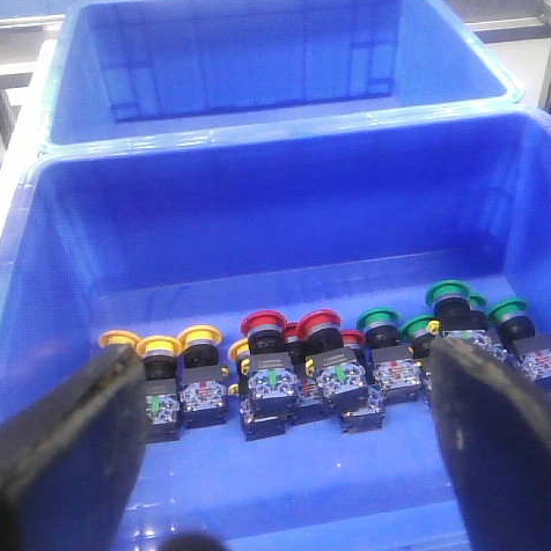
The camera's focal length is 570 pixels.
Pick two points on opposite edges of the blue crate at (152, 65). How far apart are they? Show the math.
Real size ≈ 43.2 cm
Edges: (50, 74), (496, 59)
Size in the image = √((496 − 50)² + (74 − 59)²) = 446 px
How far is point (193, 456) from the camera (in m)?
0.434
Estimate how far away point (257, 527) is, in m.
0.399
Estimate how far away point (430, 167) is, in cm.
50.4
